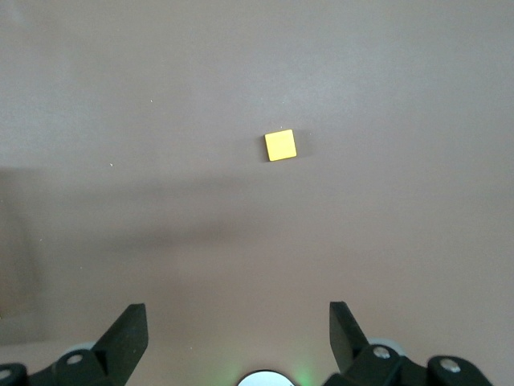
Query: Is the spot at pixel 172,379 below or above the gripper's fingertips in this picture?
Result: below
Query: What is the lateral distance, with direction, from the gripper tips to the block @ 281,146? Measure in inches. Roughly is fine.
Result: right 2in
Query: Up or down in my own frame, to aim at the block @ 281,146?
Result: up
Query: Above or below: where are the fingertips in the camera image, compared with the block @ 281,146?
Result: below
